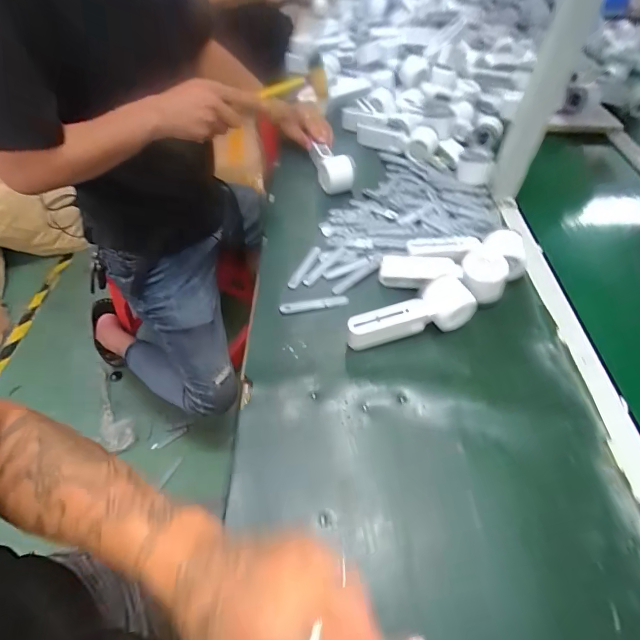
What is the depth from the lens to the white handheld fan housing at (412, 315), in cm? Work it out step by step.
Edges: (349, 347), (471, 293)
Physical span parallel to the image plane ≈ 17.0 cm
Span in the image = √((471 − 349)² + (347 − 293)²) = 133 px
Focal length ≈ 390 px
Depth = focal length × physical span ÷ span in the image = 390 × 17.0 ÷ 133 = 49.8 cm
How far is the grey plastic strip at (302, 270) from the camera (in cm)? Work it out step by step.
Edges: (319, 247), (289, 288)
Physical span parallel to the image plane ≈ 7.6 cm
Span in the image = √((319 − 289)² + (288 − 247)²) = 51 px
Depth = focal length × physical span ÷ span in the image = 390 × 7.6 ÷ 51 = 58.1 cm
